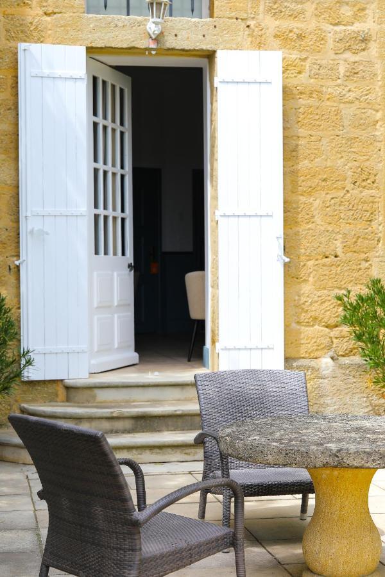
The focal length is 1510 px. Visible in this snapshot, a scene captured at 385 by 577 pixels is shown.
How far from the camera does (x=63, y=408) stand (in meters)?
9.95

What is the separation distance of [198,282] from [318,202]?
1.64 meters

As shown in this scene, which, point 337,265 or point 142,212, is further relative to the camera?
point 142,212

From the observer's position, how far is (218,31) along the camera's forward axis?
1063cm

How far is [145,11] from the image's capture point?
11.0m

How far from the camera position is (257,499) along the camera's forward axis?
7.87 meters

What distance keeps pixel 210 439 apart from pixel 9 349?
399 cm

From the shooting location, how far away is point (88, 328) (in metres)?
10.7

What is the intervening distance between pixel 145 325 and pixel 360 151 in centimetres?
754

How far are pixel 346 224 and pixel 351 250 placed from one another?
0.19 metres

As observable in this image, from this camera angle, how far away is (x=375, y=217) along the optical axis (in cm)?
1103

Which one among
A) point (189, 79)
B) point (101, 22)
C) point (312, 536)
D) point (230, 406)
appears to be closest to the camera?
point (312, 536)

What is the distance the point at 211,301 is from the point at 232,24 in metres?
1.98

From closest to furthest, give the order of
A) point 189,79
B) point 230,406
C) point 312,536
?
1. point 312,536
2. point 230,406
3. point 189,79

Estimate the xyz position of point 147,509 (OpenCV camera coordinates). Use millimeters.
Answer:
(-127, 620, 4240)

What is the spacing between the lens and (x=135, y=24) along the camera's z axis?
10467 millimetres

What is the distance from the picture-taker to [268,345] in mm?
10496

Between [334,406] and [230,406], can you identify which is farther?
[334,406]

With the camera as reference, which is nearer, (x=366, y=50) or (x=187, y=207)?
(x=366, y=50)

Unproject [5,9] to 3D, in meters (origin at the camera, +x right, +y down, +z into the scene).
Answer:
(-1.28, -1.90, 10.33)

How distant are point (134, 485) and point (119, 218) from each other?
11.5ft

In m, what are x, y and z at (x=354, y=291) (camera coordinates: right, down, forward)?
(1.18, 0.02, 10.98)

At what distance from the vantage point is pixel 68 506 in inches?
175
